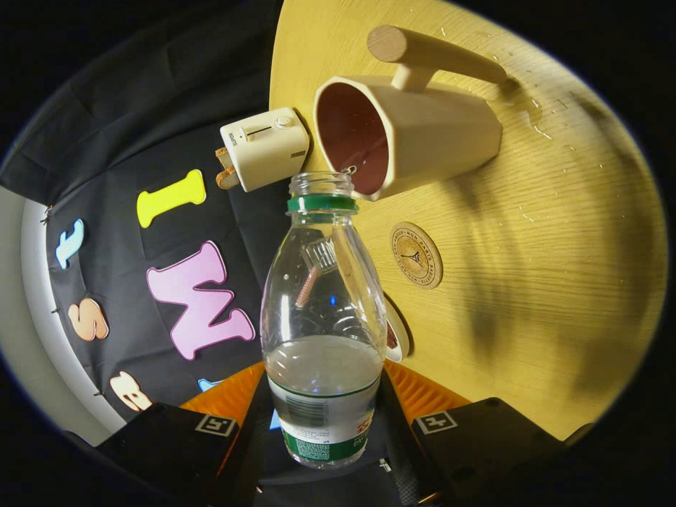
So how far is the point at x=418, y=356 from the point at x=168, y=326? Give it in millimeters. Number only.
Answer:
719
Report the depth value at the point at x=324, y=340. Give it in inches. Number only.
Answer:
3.6
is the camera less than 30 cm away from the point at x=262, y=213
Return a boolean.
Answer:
false
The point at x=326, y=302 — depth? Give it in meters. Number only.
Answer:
0.092
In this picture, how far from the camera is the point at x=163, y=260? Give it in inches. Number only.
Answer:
24.0
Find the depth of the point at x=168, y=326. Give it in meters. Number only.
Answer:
0.574
